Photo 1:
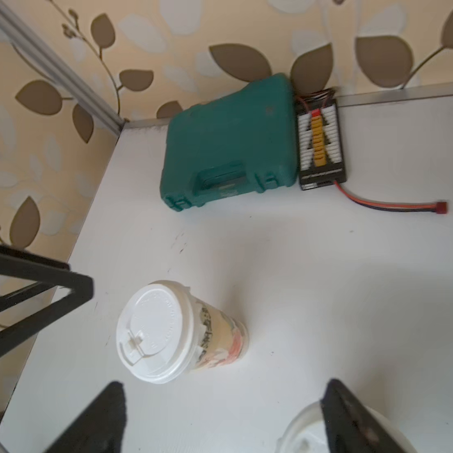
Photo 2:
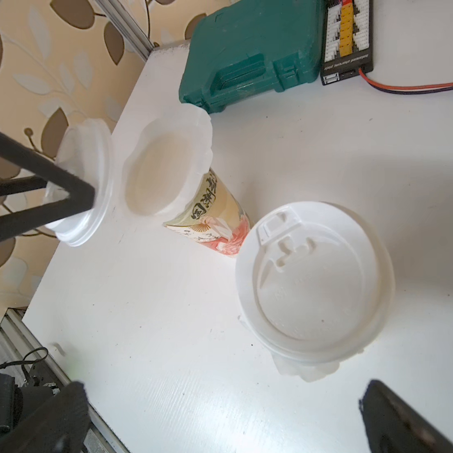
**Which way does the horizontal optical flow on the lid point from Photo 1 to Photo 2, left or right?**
right

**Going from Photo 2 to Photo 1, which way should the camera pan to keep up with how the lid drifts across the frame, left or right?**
left

